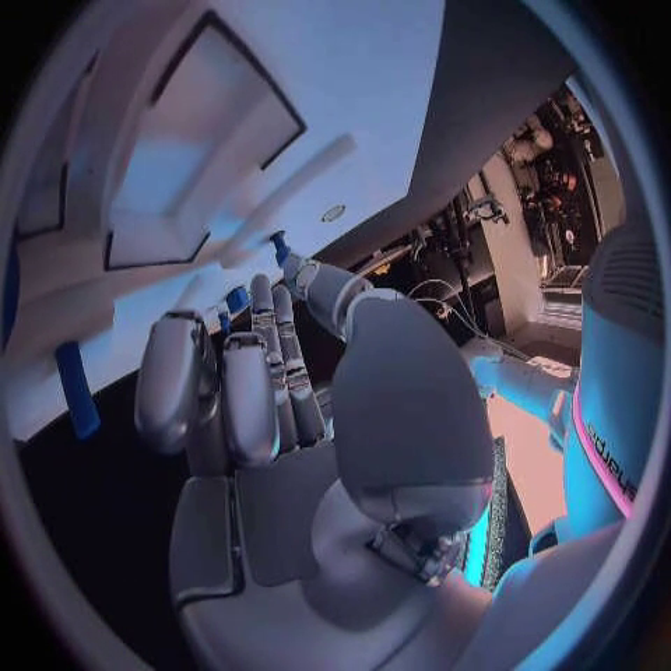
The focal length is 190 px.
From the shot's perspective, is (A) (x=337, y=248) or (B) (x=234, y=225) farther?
(A) (x=337, y=248)

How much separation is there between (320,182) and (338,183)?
0.065 feet

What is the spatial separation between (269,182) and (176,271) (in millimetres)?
75

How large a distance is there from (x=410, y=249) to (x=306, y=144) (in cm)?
152.4

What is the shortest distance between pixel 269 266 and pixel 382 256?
4.780 ft

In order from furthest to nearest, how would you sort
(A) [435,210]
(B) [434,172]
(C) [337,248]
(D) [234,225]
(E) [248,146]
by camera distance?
1. (A) [435,210]
2. (C) [337,248]
3. (B) [434,172]
4. (D) [234,225]
5. (E) [248,146]

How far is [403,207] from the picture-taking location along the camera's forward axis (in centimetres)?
26.1

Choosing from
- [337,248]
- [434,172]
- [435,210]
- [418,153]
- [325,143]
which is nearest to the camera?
[325,143]

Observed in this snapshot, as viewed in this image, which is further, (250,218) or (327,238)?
(327,238)

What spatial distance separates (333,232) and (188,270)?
15.8 cm

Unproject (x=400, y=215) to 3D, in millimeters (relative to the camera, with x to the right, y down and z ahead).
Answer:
(127, -175, 303)

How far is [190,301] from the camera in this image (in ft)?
0.462

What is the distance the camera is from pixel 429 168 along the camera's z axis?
0.158 metres

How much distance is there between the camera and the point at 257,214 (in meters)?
0.098

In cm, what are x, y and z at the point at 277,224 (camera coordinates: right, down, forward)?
(-3.6, -6.0, 11.6)

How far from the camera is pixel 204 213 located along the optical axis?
56 millimetres

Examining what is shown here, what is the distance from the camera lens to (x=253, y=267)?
6.43 inches

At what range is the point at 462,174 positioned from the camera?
8.22 inches

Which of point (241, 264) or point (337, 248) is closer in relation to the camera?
point (241, 264)

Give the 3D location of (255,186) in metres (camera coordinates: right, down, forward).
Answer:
(-0.038, -0.060, 0.078)

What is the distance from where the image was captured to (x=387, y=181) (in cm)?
14.7

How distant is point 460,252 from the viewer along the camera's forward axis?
0.487 meters

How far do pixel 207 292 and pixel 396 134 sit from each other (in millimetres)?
182
